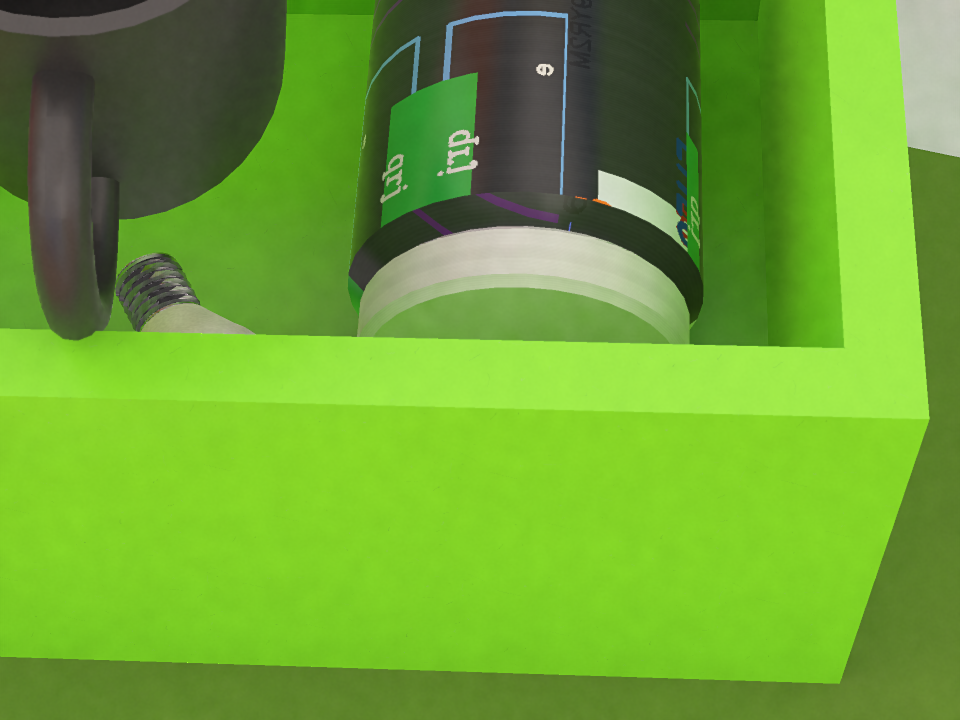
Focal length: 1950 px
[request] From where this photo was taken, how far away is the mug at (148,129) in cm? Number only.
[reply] 34.9
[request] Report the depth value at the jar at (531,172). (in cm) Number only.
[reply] 40.3
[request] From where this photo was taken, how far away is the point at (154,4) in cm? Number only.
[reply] 30.1
